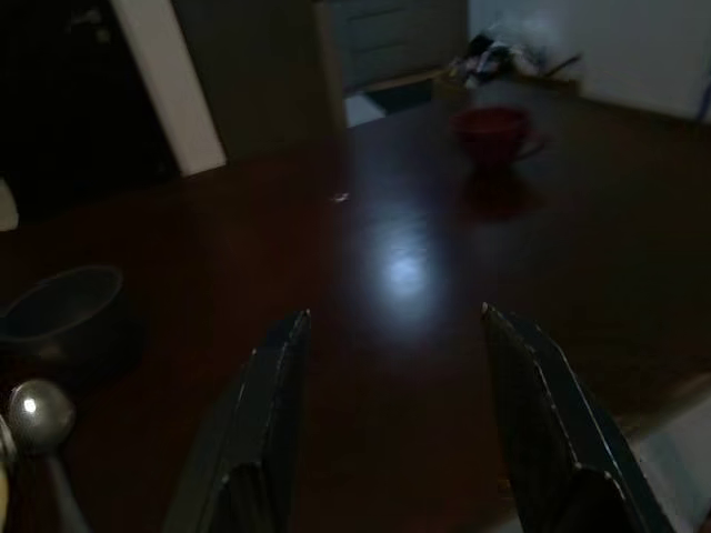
[INFO] range to the spot at pixel 84,418: 343 mm
[INFO] estimated depth of the spot at pixel 566,481: 68 mm
[INFO] the spot at pixel 72,353 observed depth: 359 mm
[INFO] more distant: the spot at pixel 682,343 or the spot at pixel 244,392: The spot at pixel 682,343
[INFO] estimated depth of the spot at pixel 384,203: 568 mm
[INFO] distance from camera to the spot at pixel 559,376: 79 mm
